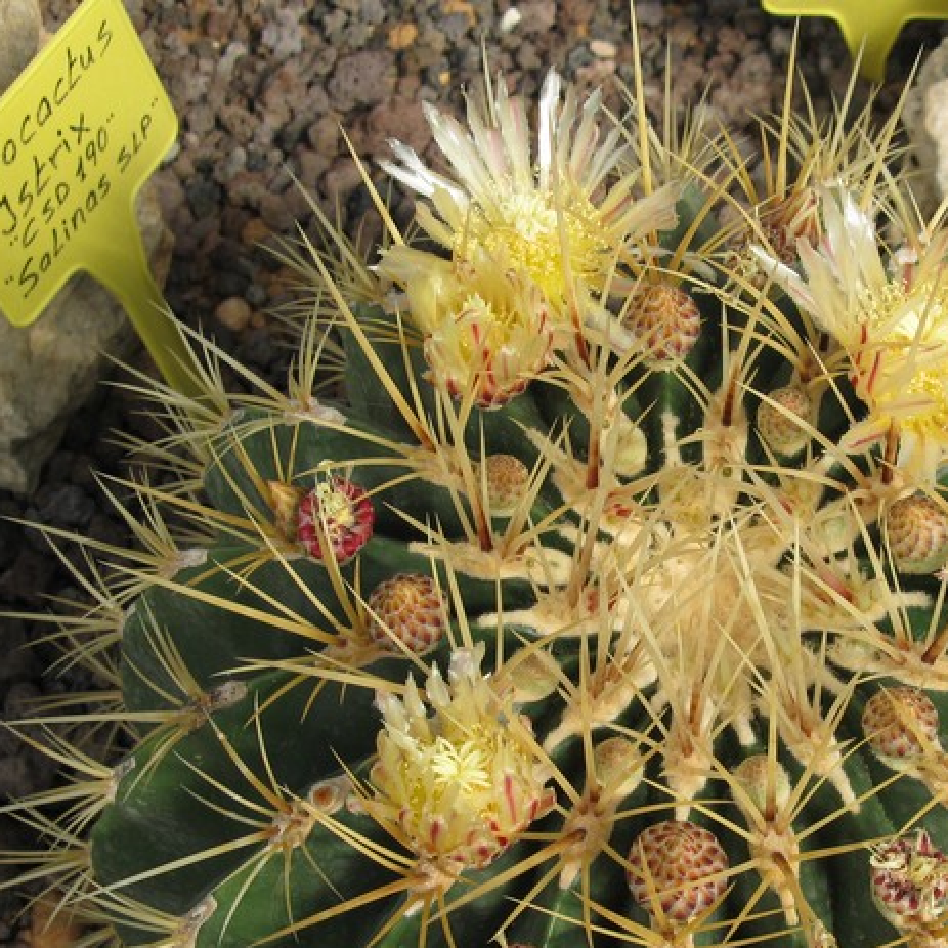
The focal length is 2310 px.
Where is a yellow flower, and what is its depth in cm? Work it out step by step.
Position in the image: (537, 195)
Endpoints: (396, 142), (648, 242)
Size in the image = sqrt((648 - 396)^2 + (242 - 142)^2) = 271 px
True size ≈ 4.7 cm
Depth = focal length * true size / size in the image = 2310 * 4.7 / 271 = 40.1 cm
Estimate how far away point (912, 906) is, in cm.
35.0
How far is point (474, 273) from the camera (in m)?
0.39
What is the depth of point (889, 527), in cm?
37.9
